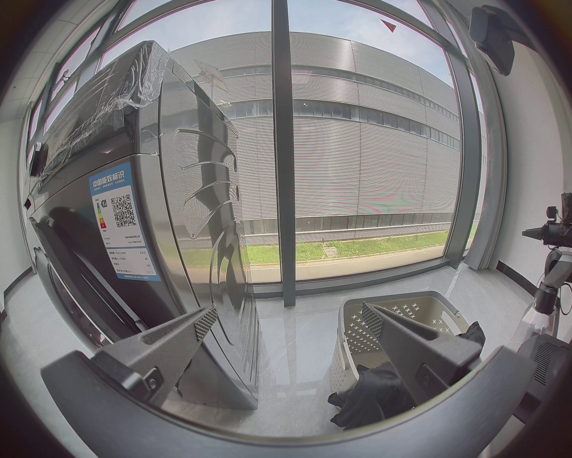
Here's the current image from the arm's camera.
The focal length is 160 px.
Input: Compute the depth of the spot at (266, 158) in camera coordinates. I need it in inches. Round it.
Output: approximately 27 in
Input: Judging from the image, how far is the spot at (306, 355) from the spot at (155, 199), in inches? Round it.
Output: approximately 29 in
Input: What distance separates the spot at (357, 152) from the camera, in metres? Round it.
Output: approximately 0.71 m
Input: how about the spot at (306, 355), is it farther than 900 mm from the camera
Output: no
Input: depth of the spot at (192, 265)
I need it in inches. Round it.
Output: approximately 7 in
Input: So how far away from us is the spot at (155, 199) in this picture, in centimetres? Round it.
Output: approximately 11 cm
